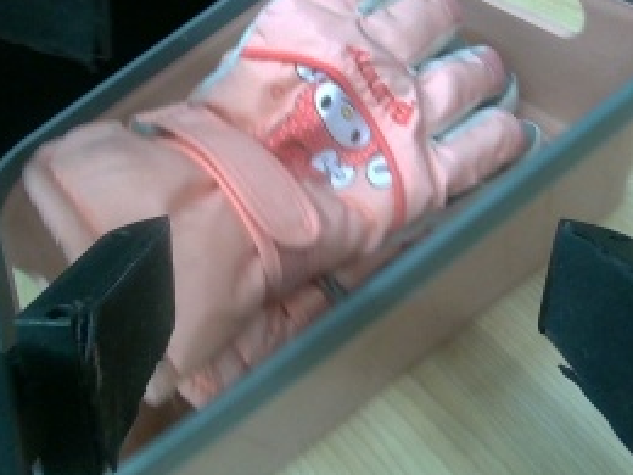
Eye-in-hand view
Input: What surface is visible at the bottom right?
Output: It is a light wood-grain surface.
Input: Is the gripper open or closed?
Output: The gripper is open.
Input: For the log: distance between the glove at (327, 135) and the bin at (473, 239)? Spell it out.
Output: six centimetres
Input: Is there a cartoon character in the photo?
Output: Yes, there is a cartoon character with a white face and a red hood.
